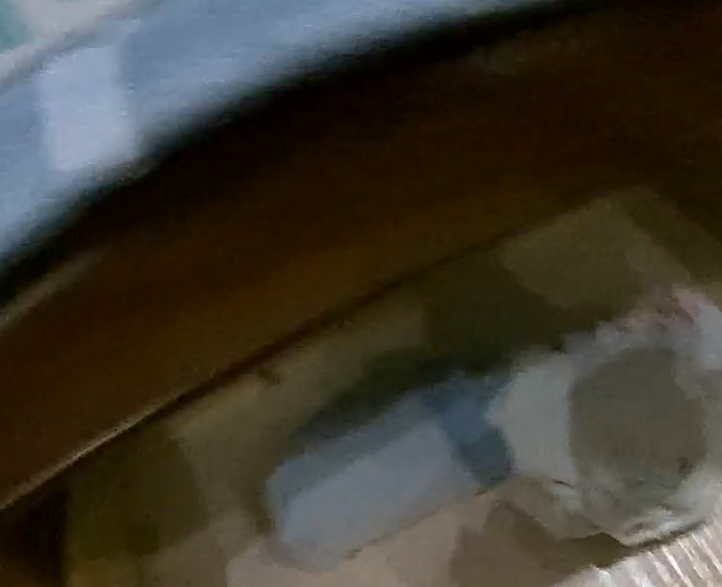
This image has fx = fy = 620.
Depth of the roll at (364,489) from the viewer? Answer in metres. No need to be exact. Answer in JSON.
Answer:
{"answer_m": 0.23}
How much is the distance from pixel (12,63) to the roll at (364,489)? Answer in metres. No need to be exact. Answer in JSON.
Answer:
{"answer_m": 0.19}
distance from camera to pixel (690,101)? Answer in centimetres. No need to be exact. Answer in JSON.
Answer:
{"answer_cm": 15}
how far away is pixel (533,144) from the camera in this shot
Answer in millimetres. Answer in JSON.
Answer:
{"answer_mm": 135}
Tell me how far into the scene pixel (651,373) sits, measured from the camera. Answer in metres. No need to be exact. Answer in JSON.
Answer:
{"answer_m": 0.21}
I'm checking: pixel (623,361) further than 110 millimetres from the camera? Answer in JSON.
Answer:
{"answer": true}
